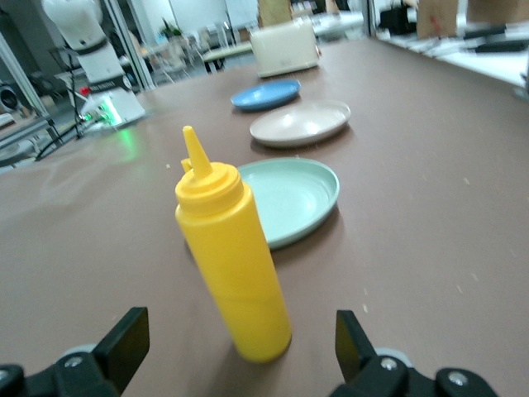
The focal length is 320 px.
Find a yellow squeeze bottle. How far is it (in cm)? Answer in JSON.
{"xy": [217, 218], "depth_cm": 17.4}
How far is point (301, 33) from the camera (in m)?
1.115
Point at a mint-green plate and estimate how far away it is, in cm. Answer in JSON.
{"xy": [296, 190], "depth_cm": 43.5}
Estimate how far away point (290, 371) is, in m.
0.229
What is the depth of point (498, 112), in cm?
51.7
